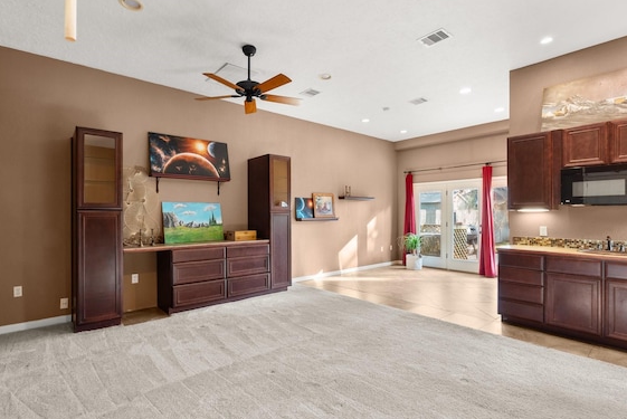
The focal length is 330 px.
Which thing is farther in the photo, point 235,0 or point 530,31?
point 530,31

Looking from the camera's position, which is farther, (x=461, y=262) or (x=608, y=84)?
(x=461, y=262)

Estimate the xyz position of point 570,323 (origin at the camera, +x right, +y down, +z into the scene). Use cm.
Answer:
(278, 124, 374)

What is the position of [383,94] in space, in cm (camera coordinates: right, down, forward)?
(113, -187, 556)

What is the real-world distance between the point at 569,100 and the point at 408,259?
4944mm

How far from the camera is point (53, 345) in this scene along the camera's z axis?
3.32 m

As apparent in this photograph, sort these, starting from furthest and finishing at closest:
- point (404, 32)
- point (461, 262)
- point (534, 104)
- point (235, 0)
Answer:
point (461, 262), point (534, 104), point (404, 32), point (235, 0)

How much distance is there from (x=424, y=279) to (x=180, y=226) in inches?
194

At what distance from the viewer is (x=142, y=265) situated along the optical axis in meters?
4.74

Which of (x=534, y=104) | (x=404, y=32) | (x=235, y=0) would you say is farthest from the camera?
(x=534, y=104)

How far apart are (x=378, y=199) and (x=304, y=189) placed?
98.6 inches

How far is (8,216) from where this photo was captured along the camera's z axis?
12.1 feet

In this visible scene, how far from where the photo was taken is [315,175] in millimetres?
7192

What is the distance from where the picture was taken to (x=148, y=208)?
483cm

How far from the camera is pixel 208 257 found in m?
4.84

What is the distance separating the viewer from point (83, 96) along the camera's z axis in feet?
14.0

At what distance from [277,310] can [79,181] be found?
2986 millimetres

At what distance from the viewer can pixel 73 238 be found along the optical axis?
397 centimetres

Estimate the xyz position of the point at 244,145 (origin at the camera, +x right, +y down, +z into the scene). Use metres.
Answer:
(-1.26, -1.14, 5.98)

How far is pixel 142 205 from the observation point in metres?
4.77

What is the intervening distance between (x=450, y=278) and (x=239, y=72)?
577 centimetres

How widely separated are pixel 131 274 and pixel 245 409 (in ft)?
10.5
